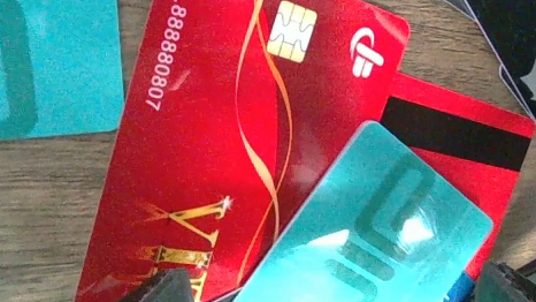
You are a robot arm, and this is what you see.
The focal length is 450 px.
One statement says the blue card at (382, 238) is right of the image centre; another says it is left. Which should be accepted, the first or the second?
the first

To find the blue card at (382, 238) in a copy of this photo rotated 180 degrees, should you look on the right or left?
left

